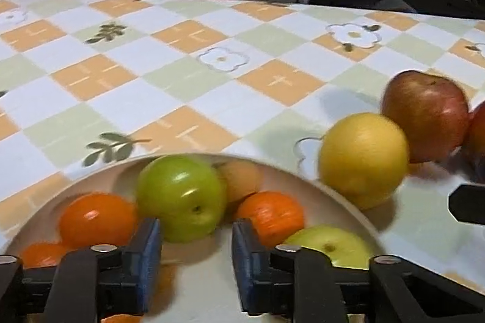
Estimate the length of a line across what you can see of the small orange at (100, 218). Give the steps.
Physical size ≈ 3.9 cm
Endpoints: (59, 221), (137, 217)
Size in pixels = √((137 - 59)² + (221 - 217)²) = 78 px
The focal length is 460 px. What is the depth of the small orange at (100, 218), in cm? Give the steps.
Depth = focal length × physical size / size in pixels = 460 × 3.9 / 78 = 23.0 cm
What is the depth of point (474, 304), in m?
0.068
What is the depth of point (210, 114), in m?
0.343
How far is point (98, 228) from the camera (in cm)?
21.2
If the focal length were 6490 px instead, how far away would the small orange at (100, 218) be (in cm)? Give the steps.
Depth = focal length × physical size / size in pixels = 6490 × 3.9 / 78 = 324.5 cm
